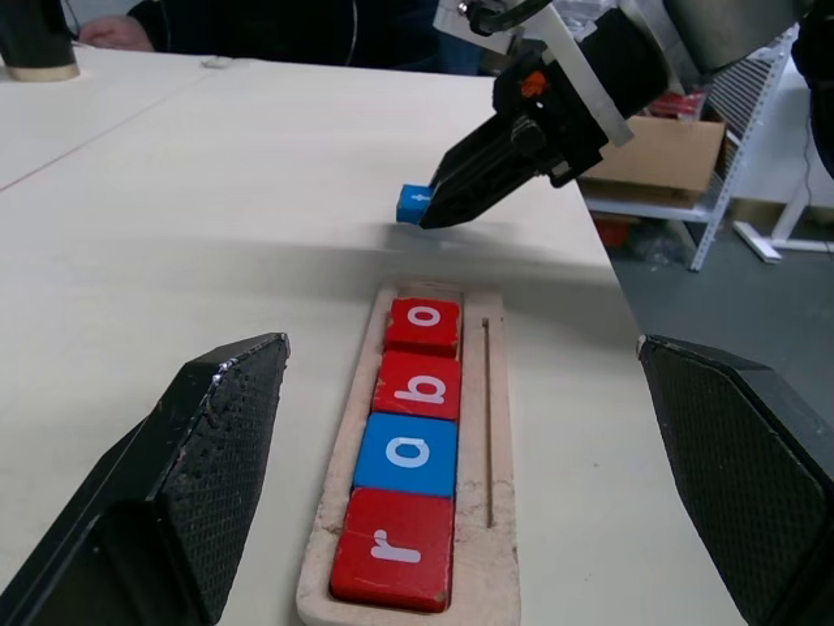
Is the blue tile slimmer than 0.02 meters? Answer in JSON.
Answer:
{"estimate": false}
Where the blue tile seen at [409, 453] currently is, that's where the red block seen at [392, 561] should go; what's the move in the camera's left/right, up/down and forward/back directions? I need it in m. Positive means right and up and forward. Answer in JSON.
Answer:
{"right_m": 0.004, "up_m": 0.021, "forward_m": 0.030}
